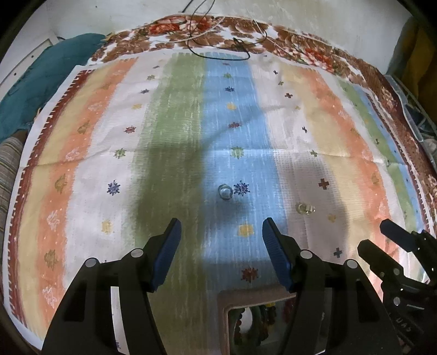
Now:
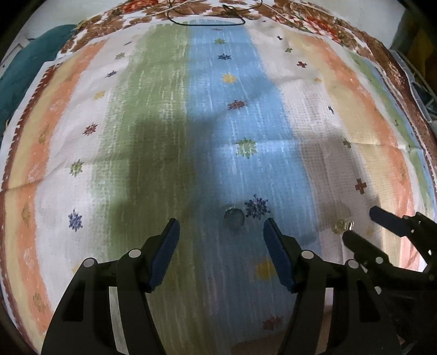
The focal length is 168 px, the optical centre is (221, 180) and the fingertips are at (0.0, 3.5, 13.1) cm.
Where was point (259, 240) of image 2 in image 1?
[242, 210]
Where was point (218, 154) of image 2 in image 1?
[219, 154]
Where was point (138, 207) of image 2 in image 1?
[165, 182]
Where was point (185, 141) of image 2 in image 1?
[198, 146]
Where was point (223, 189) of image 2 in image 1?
[220, 175]
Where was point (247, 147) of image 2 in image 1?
[238, 152]
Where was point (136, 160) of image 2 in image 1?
[166, 153]
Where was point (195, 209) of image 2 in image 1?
[201, 186]
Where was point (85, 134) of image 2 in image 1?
[125, 132]
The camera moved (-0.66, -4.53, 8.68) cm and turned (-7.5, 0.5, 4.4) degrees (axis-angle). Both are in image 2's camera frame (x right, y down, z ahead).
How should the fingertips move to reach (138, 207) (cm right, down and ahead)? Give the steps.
In image 1: (165, 182)
Lens distortion: noticeable, but triangulation still works here
Without the rotation = (165, 182) rotated by (7.5, -0.5, -4.4) degrees = (163, 164)
Disparity in y = 164 − 207 = -43 px
Pixels from centre = 164 − 180 = -16 px
Depth = (focal length × move down − pixels from centre × move ahead) ÷ disparity = (168 × (-4.53) − (-16) × 8.68) ÷ (-43) = (-761.04 − (-138.88)) ÷ (-43) = -622.16 ÷ (-43) = 14.5 cm
Right of the camera ≈ -7.9 cm
Down from the camera ≈ 2.6 cm
From the fingertips = (right, down, depth) − fingertips = (-7.9, 2.6, 14.5) − (0.0, 3.5, 13.1) = (-7.9, -0.9, 1.4) cm
Between the fingers? no
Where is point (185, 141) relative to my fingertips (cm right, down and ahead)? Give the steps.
In image 1: (198, 146)
Lens distortion: too large to triangulate
Depth by eye ≈ 16.1 cm
Right of the camera ≈ -3.6 cm
Down from the camera ≈ -3.8 cm
From the fingertips = (right, down, depth) − fingertips = (-3.6, -3.8, 16.1) − (0.0, 3.5, 13.1) = (-3.6, -7.3, 3.0) cm
Between the fingers? no
